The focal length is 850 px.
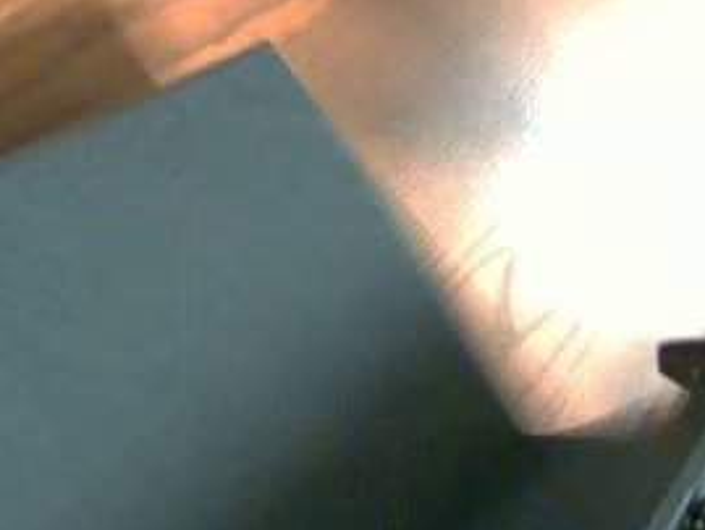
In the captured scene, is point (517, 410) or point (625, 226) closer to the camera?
point (517, 410)

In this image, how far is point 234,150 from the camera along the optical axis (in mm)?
297

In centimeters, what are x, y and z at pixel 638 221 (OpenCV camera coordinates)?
(20.5, -3.2, 61.4)

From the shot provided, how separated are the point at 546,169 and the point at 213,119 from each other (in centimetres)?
31.3

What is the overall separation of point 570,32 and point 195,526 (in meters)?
0.448

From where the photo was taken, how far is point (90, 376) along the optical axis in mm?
256

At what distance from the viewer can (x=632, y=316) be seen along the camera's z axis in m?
0.594

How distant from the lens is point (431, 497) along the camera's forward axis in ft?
1.097

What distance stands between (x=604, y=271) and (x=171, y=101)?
380mm

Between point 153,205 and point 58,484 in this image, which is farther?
point 153,205

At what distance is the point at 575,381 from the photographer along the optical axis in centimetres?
54.4

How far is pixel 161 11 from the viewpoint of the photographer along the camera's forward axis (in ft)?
1.253

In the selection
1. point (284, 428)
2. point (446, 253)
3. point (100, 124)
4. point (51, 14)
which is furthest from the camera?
point (446, 253)

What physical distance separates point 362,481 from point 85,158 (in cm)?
15.1

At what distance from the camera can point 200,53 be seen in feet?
1.290

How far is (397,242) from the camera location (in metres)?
0.341

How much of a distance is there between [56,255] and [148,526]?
0.086m

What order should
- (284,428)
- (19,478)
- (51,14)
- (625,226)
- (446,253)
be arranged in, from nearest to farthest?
(19,478) < (284,428) < (51,14) < (446,253) < (625,226)

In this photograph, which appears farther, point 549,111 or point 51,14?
point 549,111

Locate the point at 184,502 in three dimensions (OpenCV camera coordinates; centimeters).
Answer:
(-5.3, 7.4, 27.0)

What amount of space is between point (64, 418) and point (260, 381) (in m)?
0.069

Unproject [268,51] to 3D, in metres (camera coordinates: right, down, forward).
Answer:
(-0.031, -0.080, 0.312)

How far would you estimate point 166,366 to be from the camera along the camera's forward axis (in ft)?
0.891
